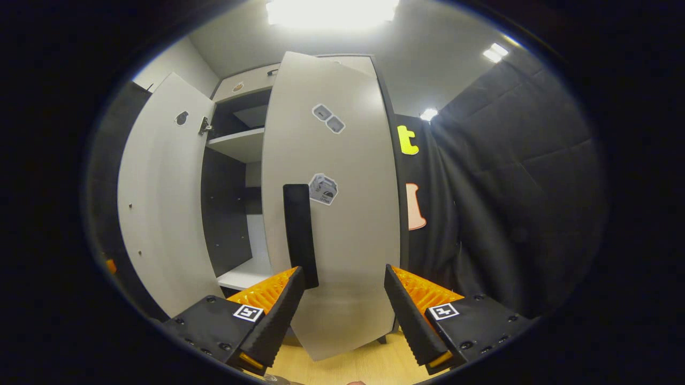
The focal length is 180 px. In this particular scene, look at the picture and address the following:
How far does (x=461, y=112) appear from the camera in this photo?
0.704 meters

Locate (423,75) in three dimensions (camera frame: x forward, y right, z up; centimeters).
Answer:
(108.7, 74.7, 128.3)

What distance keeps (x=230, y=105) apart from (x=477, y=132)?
1.127m

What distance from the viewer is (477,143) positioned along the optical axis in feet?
2.175

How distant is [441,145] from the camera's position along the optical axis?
0.971 m

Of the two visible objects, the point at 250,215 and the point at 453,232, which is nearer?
the point at 250,215

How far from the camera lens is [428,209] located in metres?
0.947

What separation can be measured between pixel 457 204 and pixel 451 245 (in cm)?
29.3

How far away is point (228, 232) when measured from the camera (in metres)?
0.441

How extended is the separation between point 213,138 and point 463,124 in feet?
3.856

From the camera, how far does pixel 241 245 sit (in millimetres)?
493

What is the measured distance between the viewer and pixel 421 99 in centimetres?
111.4

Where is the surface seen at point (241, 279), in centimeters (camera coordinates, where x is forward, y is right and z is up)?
(35.1, -27.6, -25.4)

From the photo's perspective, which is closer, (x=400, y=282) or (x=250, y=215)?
(x=400, y=282)

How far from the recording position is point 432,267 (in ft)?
2.916

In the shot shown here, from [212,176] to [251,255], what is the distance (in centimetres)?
35.0

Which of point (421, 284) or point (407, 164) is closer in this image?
point (421, 284)
